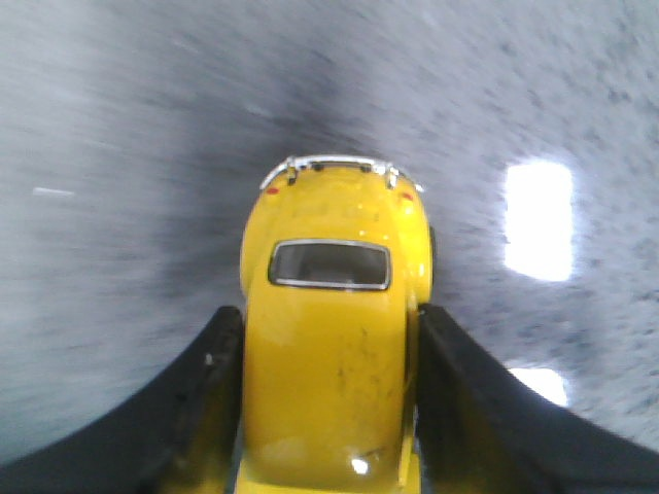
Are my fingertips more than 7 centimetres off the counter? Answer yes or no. No.
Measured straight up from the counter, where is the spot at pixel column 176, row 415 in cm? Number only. 8.3
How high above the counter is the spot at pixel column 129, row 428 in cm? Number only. 8.6
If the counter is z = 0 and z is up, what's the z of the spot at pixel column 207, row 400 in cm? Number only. 7.6
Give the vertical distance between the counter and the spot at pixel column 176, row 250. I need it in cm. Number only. 0.0
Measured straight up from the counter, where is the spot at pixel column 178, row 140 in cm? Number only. 0.0
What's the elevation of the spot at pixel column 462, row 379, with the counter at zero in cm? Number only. 6.5
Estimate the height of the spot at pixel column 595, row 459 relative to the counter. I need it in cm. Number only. 8.5
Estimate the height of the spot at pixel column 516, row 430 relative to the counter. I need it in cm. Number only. 7.9
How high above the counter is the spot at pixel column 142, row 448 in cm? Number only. 9.1
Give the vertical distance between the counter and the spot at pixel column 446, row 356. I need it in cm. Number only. 5.7
